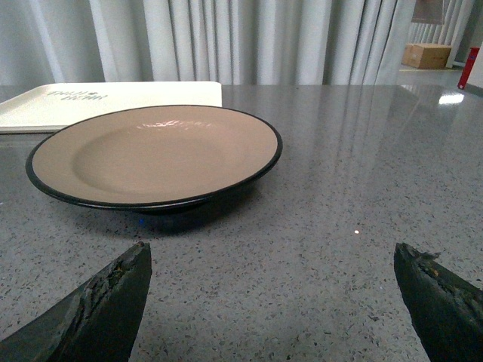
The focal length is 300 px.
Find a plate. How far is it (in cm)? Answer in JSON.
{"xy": [163, 157], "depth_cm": 32.4}
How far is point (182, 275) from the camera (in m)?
0.203
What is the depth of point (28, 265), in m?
0.211
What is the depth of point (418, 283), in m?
0.087
